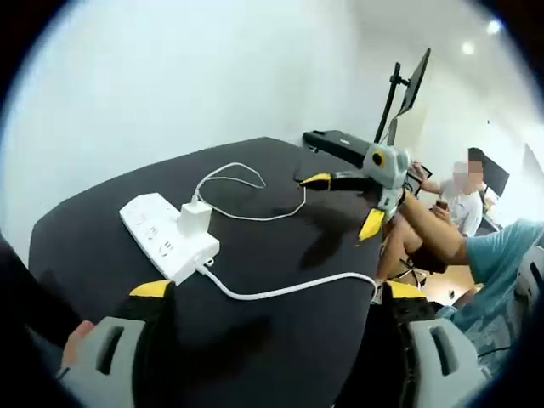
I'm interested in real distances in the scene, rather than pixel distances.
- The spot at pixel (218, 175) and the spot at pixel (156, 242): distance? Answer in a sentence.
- The estimated distance from the spot at pixel (156, 242) to the spot at pixel (218, 175) is 31cm.
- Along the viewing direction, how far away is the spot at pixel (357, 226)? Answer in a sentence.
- In this image, the depth of the spot at pixel (357, 226) is roughly 43cm.
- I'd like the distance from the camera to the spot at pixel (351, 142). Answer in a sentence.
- The depth of the spot at pixel (351, 142) is 162cm.
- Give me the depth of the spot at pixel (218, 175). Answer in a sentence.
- The image puts the spot at pixel (218, 175) at a depth of 50cm.
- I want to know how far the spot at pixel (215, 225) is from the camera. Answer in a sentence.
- Measured from the camera, the spot at pixel (215, 225) is 33cm away.
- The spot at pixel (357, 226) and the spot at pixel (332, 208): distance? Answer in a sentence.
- The 3D distance between the spot at pixel (357, 226) and the spot at pixel (332, 208) comes to 8cm.
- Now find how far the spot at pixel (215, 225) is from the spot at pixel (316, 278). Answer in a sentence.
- In the real scene, the spot at pixel (316, 278) and the spot at pixel (215, 225) are separated by 21cm, point to point.
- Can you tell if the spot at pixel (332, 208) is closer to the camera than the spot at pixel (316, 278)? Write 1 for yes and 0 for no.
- 0
